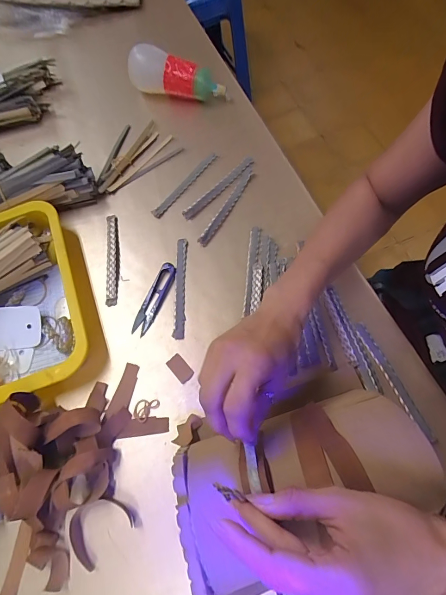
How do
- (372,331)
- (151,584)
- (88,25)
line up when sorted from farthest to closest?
(88,25) > (372,331) > (151,584)

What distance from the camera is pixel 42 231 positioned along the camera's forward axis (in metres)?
0.494

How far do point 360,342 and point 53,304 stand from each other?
38.8 cm

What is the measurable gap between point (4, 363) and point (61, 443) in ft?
0.450

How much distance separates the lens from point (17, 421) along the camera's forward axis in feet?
1.101

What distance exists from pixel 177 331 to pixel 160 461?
145 millimetres

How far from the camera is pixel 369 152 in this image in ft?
5.289

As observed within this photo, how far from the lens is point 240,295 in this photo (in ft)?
1.465

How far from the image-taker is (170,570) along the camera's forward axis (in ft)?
1.101

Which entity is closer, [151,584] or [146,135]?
[151,584]

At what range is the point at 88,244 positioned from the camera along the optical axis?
0.486 metres

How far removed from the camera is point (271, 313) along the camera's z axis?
318 mm

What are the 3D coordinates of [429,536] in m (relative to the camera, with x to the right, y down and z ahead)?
(0.122, 0.141, 0.205)

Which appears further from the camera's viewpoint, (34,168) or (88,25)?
(88,25)

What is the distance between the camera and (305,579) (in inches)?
6.92

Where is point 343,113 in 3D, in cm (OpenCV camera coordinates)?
(57.1, -87.4, 164.6)

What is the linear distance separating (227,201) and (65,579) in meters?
0.465

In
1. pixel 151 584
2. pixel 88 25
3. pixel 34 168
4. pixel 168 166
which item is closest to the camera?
pixel 151 584

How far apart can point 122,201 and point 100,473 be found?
1.166 feet

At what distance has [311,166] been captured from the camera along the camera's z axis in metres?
1.514

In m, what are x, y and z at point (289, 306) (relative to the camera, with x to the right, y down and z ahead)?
(0.062, 0.009, 0.319)

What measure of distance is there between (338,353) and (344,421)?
4.53 inches
